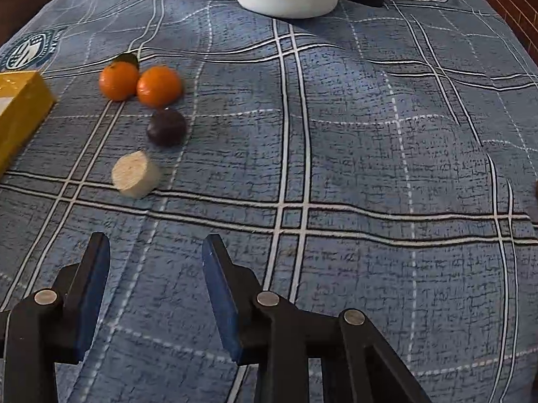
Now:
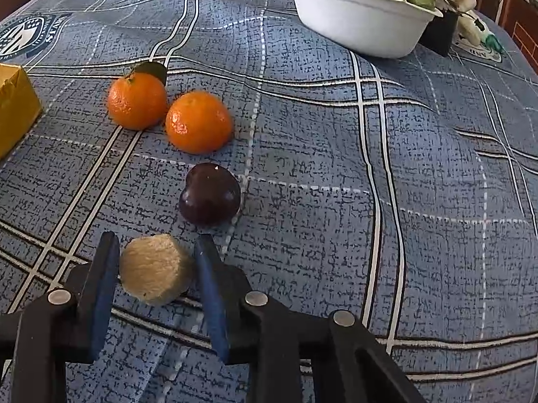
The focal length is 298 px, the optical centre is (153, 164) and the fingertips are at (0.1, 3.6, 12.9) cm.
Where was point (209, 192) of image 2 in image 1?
[164, 124]
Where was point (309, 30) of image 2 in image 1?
[243, 9]
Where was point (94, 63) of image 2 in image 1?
[89, 62]
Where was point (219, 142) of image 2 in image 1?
[173, 96]
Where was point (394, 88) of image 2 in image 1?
[306, 38]
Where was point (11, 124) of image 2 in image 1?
[34, 111]
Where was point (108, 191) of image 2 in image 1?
[105, 140]
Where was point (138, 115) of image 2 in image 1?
[120, 89]
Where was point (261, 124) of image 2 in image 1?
[202, 80]
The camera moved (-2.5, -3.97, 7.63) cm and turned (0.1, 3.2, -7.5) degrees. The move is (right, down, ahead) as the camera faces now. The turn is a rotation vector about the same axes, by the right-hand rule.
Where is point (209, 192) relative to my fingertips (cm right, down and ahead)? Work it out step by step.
Same point in image 1: (164, 124)
Lens distortion: small
Without the rotation = (164, 124) rotated by (-0.1, -3.2, 7.5) degrees = (152, 125)
Parallax in y = 125 - 192 = -67 px
Pixels from centre = 125 - 164 = -39 px
Depth = (focal length · move down - pixels from centre · move ahead) / parallax = (298 · (-3.97) - (-39) · 7.63) / (-67) = (-1183.06 - (-297.57)) / (-67) = -885.49 / (-67) = 13.2 cm
Right of the camera = (x - centre x) · depth / focal length = (209 - 153) · 13.2 / 298 = 2.5 cm
Down from the camera = (y - centre y) · depth / focal length = (192 - 164) · 13.2 / 298 = 1.2 cm
Offset = (right, down, depth) - fingertips = (2.5, 1.2, 13.2) - (0.1, 3.6, 12.9) = (2.4, -2.4, 0.3) cm
Between the fingers? no
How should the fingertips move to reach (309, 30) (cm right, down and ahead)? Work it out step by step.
Same point in image 1: (243, 9)
Lens distortion: too large to triangulate
Depth by eye ≈ 18.9 cm
Right of the camera ≈ 12.0 cm
Down from the camera ≈ -10.4 cm
Offset = (right, down, depth) - fingertips = (12.0, -10.4, 18.9) - (0.1, 3.6, 12.9) = (11.9, -14.0, 6.0) cm
Between the fingers? no
